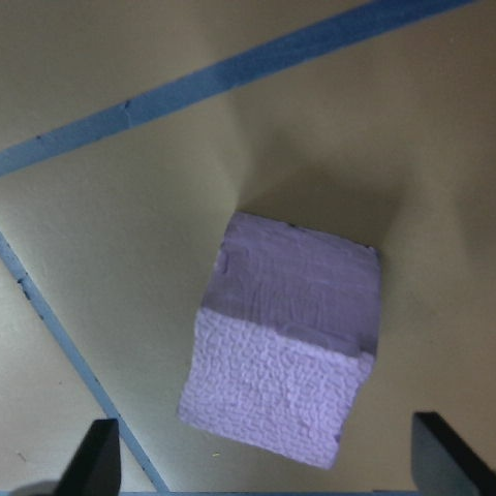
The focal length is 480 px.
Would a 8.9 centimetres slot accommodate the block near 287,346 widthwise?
Yes.
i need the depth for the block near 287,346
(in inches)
Depth: 5.5 inches.
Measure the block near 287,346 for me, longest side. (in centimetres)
Around 8.1 centimetres, longest side.
